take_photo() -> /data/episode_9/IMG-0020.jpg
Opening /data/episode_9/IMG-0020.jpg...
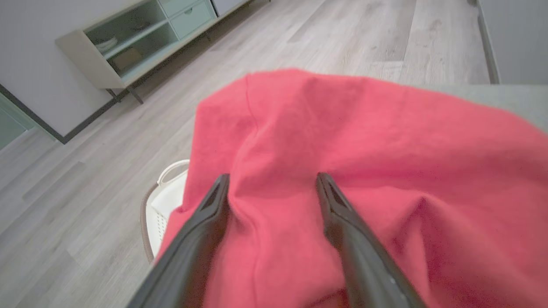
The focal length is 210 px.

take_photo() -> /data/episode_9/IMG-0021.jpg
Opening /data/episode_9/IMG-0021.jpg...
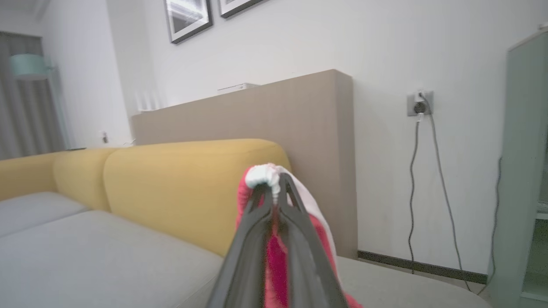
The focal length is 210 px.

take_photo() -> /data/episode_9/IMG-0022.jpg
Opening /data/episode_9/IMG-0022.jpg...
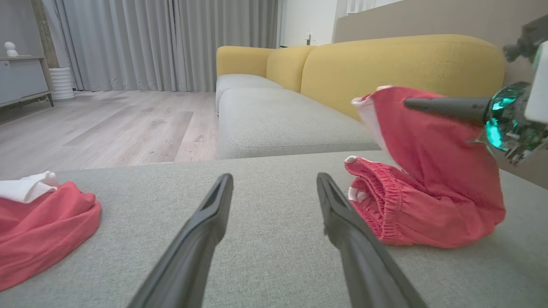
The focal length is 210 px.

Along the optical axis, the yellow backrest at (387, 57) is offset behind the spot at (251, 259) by 60.7 centimetres.
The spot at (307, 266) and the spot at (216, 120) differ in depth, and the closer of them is the spot at (307, 266).
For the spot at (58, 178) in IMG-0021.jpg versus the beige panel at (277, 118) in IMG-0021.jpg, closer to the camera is the beige panel at (277, 118) in IMG-0021.jpg.
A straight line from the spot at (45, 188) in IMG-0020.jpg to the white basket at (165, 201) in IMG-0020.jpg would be 102.3 centimetres long.
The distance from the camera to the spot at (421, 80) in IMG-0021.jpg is 83.9 centimetres.
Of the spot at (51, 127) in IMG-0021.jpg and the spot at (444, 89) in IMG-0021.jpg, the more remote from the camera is the spot at (51, 127) in IMG-0021.jpg.
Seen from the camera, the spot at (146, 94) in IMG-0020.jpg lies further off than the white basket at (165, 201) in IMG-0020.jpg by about 93.8 centimetres.
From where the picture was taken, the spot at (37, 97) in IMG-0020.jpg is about 122.6 centimetres away.
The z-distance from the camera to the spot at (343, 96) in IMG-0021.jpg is 86.3 centimetres.
